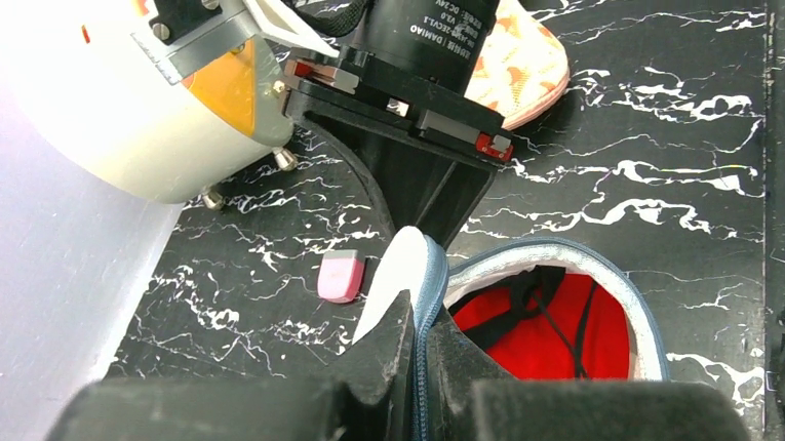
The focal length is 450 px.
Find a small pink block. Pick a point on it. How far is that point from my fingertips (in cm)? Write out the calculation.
Where the fingertips would meet: pixel (421, 306), depth ≈ 14.9 cm
Small pink block: pixel (343, 266), depth ≈ 45.3 cm
Ahead = object depth - fingertip depth = 45.3 - 14.9 = 30.4 cm
Right of the fingertips ≈ -8.4 cm
Down from the fingertips ≈ -0.3 cm
Distance = √(ahead² + right² + down²) = √(30.4² + (-8.4)² + (-0.3)²) = 31.5 cm
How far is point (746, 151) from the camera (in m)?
0.35
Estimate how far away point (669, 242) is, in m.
0.35
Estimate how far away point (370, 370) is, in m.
0.08
